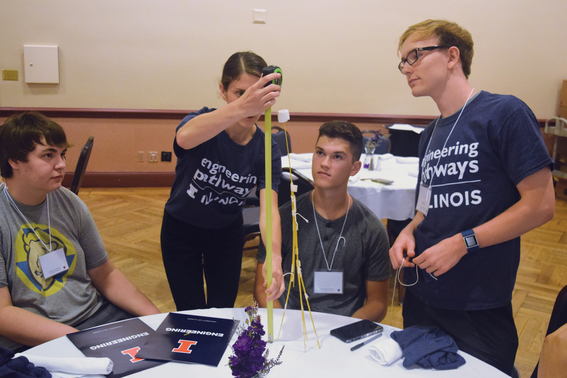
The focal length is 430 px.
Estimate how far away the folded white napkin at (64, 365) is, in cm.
97.4
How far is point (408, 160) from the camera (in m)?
3.56
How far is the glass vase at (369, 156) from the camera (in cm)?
326.0
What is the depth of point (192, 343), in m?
1.14
